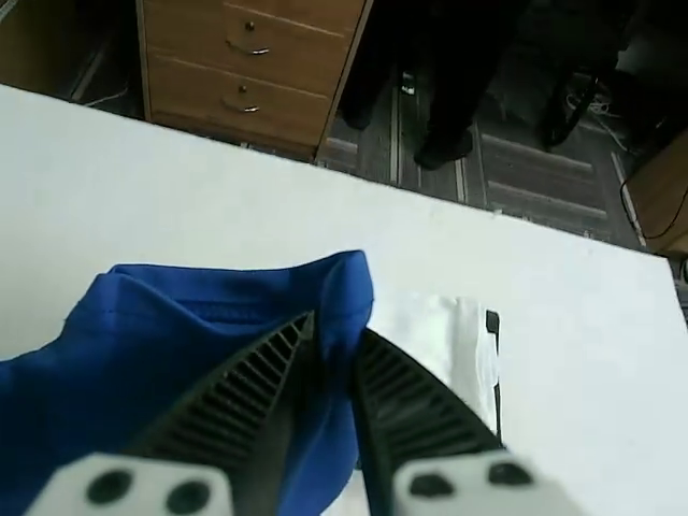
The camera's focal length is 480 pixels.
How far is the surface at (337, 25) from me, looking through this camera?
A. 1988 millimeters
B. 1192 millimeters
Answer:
B
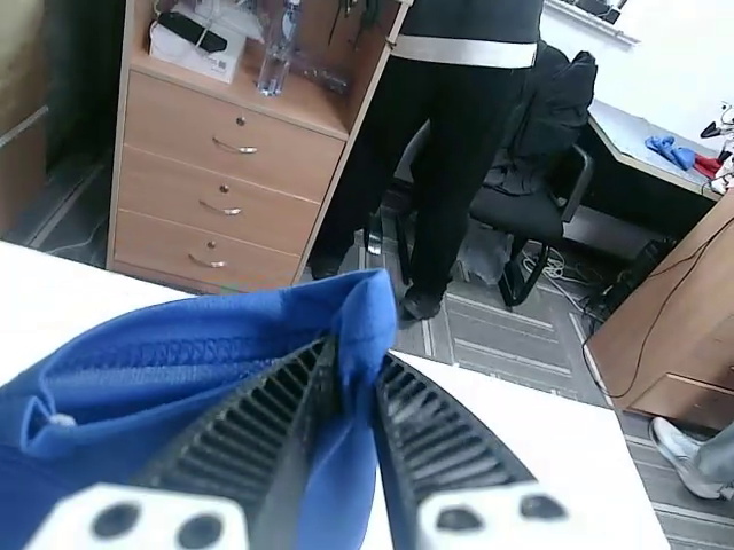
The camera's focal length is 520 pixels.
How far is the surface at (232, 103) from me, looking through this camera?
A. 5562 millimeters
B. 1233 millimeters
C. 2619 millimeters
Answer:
B
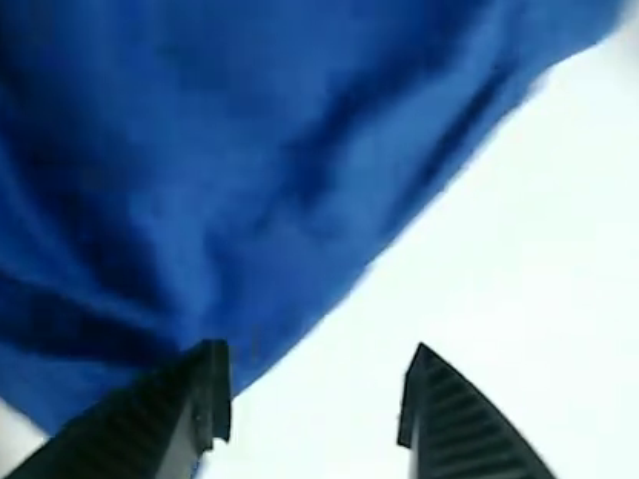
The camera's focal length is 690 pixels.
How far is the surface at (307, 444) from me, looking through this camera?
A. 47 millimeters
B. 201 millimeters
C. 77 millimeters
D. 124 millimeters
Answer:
B
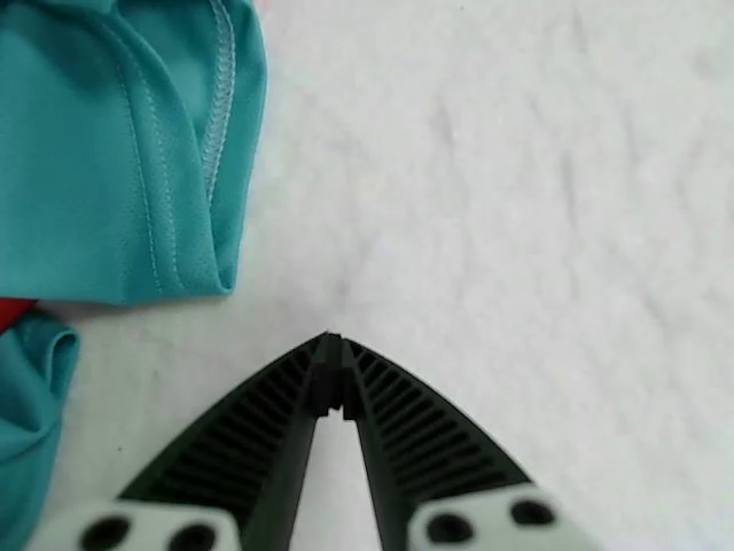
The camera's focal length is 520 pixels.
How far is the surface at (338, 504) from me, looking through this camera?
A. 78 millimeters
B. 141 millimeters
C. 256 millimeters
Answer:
B
